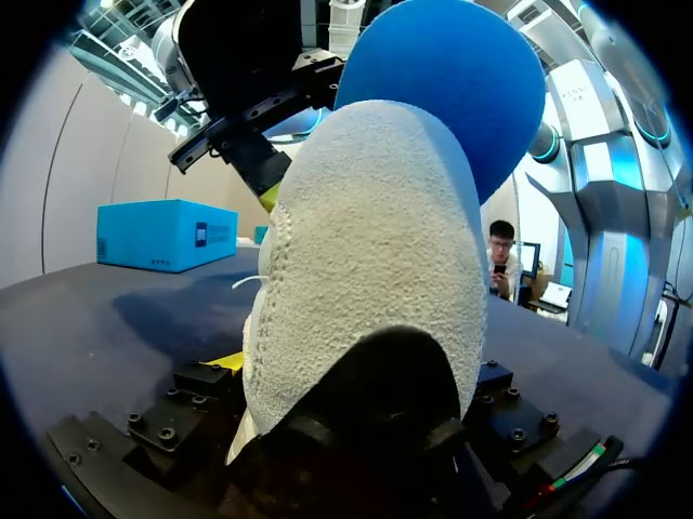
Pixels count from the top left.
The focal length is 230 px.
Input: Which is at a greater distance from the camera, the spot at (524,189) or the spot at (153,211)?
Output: The spot at (524,189).
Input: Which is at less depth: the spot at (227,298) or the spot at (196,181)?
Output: The spot at (227,298).
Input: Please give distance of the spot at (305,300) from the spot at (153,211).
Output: 46.9 centimeters.
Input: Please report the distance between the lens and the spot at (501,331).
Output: 22.3 centimeters.
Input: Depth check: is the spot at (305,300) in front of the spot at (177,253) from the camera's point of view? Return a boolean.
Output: True
